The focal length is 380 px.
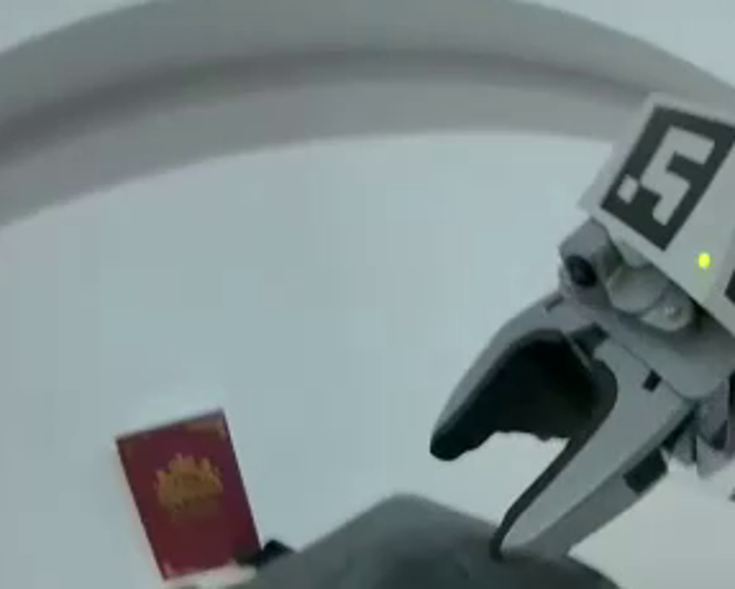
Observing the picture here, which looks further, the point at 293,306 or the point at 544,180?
the point at 544,180

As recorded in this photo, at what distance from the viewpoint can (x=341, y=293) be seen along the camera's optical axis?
23.36 inches

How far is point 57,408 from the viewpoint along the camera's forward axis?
432 mm

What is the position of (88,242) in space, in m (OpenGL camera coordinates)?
(-0.389, 0.100, -0.491)

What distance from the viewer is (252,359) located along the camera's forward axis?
0.534 metres

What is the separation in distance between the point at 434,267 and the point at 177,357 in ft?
1.370

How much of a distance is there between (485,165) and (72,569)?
969 mm

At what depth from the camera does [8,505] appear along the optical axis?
37.3cm

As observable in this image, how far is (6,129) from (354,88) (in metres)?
0.549

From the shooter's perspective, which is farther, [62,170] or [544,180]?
[544,180]

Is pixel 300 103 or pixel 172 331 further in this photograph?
pixel 300 103

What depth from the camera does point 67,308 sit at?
465 mm

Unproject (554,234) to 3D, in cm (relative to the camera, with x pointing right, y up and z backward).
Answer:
(34.9, 12.5, -74.3)

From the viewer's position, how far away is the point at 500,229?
0.704 metres

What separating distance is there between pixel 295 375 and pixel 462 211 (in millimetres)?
390

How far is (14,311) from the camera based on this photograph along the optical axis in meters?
0.438

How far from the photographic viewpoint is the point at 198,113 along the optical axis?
57.1cm

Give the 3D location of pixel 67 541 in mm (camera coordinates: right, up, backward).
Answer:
(-452, -343, -390)

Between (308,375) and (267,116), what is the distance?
15.92 inches

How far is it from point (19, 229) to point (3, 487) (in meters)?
0.398

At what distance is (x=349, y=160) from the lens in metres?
0.634
